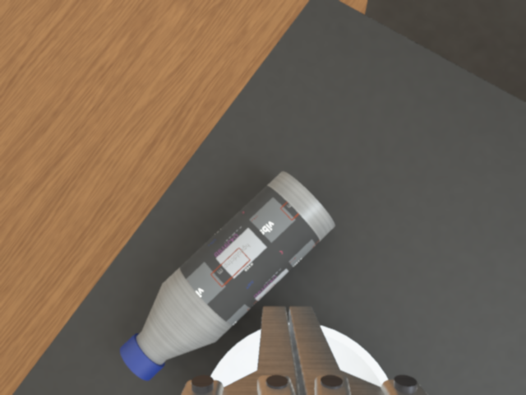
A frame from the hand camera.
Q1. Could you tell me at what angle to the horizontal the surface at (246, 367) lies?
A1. 52°

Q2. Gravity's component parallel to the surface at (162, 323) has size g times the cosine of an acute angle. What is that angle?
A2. 64°

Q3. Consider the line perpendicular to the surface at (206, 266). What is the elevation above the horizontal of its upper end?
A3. 68°

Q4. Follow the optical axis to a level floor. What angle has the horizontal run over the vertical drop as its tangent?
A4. 14°

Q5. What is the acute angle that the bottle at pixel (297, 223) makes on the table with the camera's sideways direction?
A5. 43°

